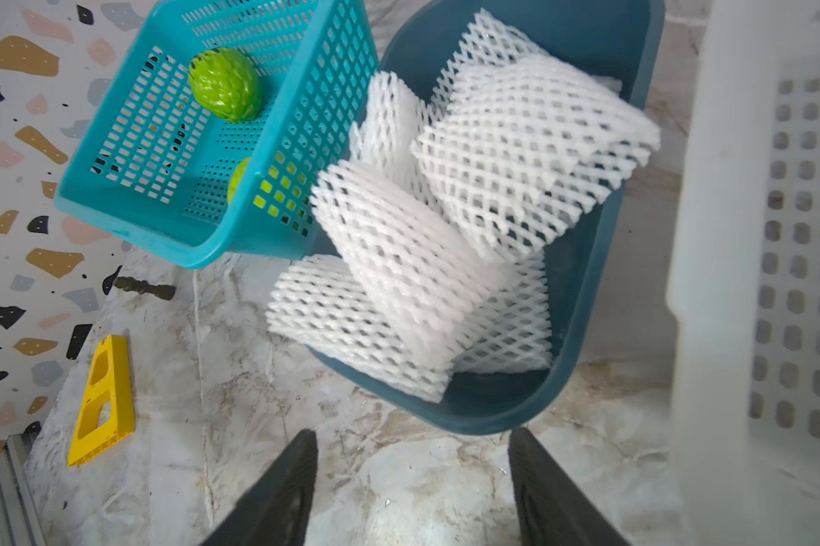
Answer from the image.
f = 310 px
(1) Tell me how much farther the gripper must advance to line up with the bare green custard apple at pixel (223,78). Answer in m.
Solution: 0.330 m from the fingertips.
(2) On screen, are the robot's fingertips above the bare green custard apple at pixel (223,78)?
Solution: No.
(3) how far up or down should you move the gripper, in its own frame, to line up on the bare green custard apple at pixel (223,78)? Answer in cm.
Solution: It's 11.3 cm up in the gripper's frame.
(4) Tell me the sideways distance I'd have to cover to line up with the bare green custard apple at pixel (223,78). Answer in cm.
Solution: Roughly 21.5 cm left.
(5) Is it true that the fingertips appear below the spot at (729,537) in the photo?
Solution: No.
